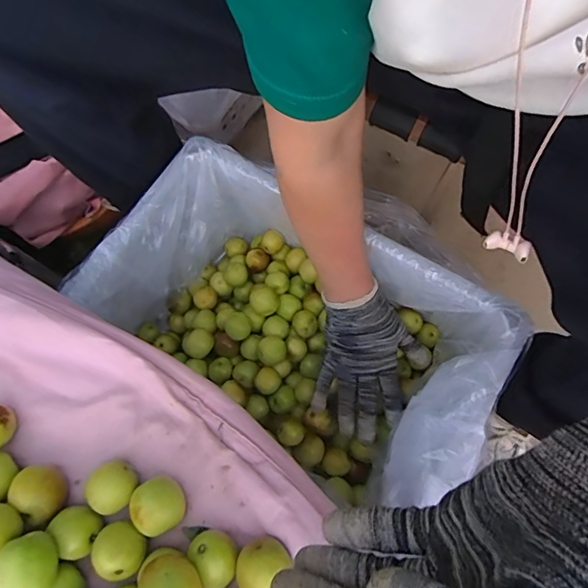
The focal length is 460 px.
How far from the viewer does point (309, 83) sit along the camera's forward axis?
10.29 inches

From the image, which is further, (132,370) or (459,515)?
(132,370)

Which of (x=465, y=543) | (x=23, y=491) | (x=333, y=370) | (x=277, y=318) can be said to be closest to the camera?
(x=465, y=543)

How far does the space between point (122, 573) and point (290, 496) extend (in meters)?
0.11

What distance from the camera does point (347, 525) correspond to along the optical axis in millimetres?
202

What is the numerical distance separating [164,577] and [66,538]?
7.7 cm

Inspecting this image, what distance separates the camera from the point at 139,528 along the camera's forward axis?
27.2 cm

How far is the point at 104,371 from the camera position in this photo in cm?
32.6

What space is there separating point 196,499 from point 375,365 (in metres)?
0.26

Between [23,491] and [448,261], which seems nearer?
[23,491]

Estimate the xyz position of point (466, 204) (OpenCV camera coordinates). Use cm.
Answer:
(15.4, -8.0, 41.7)

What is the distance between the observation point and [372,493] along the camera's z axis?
1.559 feet

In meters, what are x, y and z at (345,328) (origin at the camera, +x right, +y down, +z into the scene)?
(0.056, 0.037, 0.505)

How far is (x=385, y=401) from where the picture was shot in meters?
0.50

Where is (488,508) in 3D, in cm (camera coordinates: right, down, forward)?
(6.6, 7.3, 15.7)

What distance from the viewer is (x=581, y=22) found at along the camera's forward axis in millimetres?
189

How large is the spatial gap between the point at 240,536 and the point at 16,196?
0.52 m

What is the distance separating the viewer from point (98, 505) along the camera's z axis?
283 mm

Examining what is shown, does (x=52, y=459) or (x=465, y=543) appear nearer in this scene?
(x=465, y=543)

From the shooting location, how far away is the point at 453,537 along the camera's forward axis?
169 millimetres

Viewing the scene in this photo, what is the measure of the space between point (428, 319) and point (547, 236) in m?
0.20

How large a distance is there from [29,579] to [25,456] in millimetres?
91

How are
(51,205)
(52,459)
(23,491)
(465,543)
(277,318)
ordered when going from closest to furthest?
1. (465,543)
2. (23,491)
3. (52,459)
4. (277,318)
5. (51,205)
